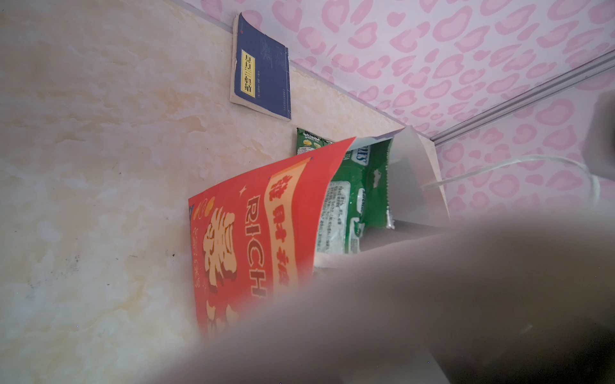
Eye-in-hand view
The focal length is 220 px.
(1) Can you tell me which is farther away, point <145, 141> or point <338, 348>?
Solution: point <145, 141>
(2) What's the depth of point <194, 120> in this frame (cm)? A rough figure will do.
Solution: approx. 36 cm
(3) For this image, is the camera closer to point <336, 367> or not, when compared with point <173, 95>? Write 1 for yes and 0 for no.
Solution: 1
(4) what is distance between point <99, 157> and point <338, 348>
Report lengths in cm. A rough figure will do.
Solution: approx. 35 cm
